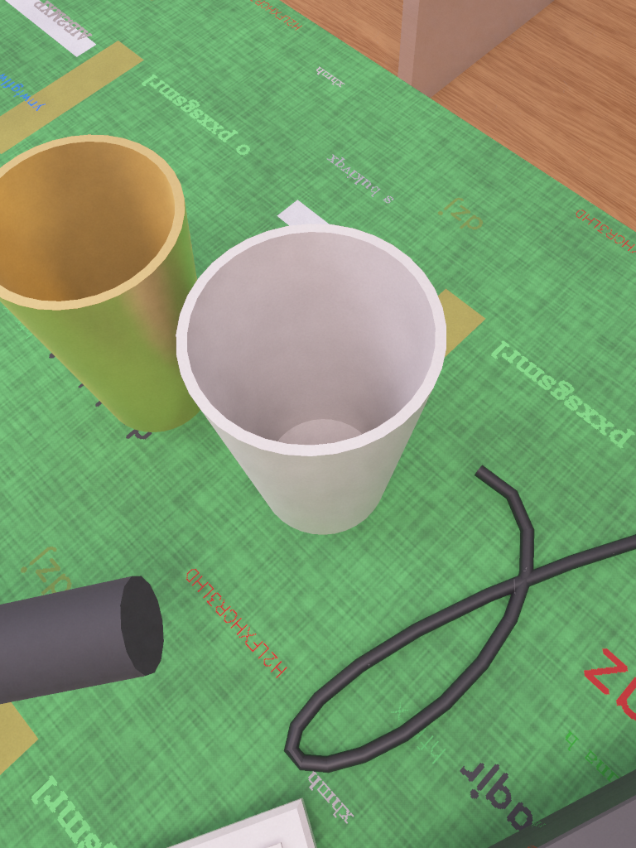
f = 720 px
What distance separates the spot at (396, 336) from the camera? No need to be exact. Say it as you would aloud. Twenty-three centimetres.
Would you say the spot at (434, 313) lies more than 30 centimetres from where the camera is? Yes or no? No.
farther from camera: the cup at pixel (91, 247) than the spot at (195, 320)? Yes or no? Yes.
